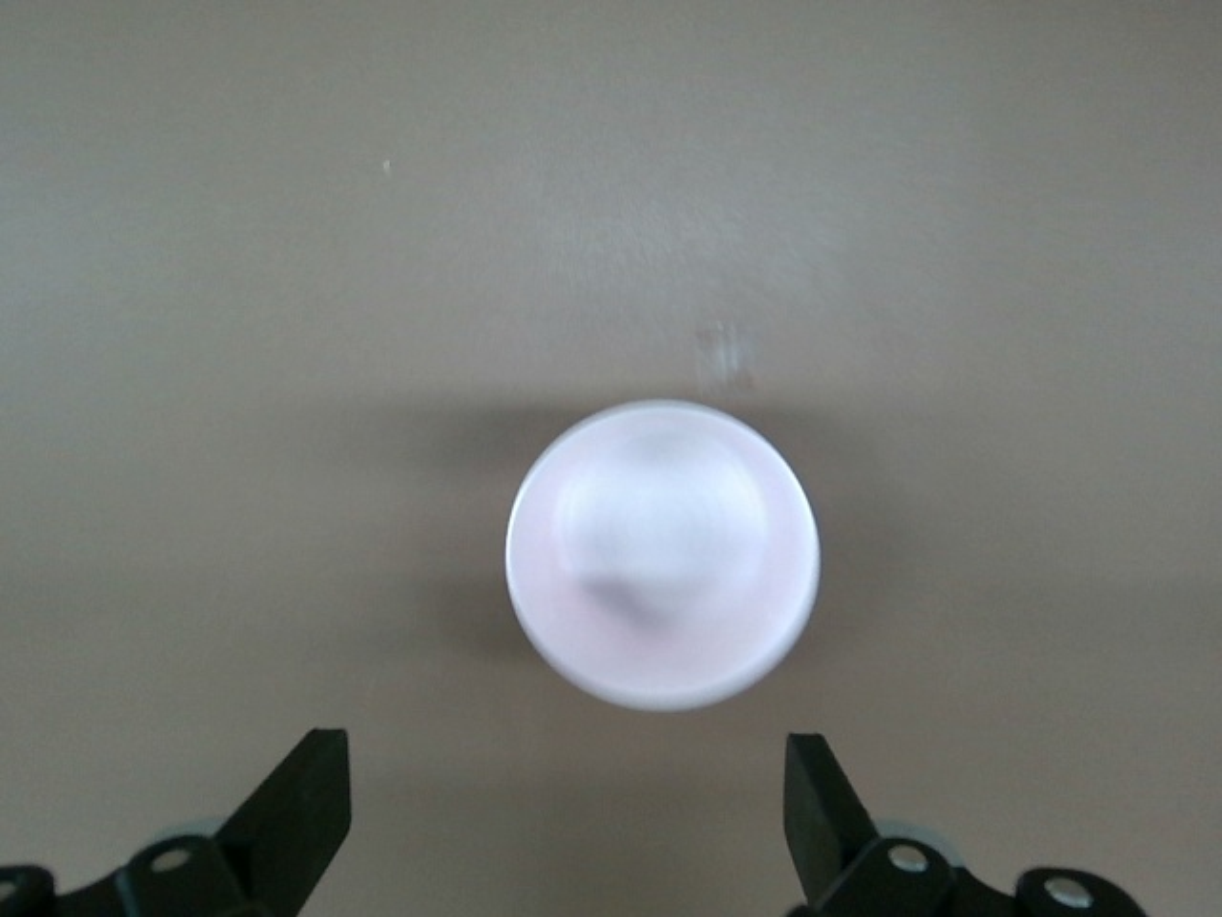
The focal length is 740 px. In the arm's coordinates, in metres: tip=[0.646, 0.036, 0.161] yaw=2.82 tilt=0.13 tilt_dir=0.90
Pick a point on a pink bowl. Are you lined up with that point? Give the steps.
Pink bowl: at (661, 554)
Going straight down, the gripper lands at: (610, 530)
Gap right in the image ≈ 0.023 m
Gap up in the image ≈ -0.011 m
Image right, in the arm's axes = (cos(yaw), sin(yaw)) = (cos(2.82), sin(2.82)) = (-0.949, 0.316)
Image up, in the arm's axes = (-sin(yaw), cos(yaw)) = (-0.316, -0.949)
Move = gap right · image right + gap up · image up = 0.023 · (-0.949, 0.316) + (-0.011) · (-0.316, -0.949) = (-0.018, 0.018) m
New position = tip + move = (0.646, 0.036) + (-0.018, 0.018) = (0.628, 0.054) m
Distance to move = √((-0.018)² + 0.018²) = 0.025 m
Lined up (within 0.02 m)? 0.025 ≥ 0.02, so no
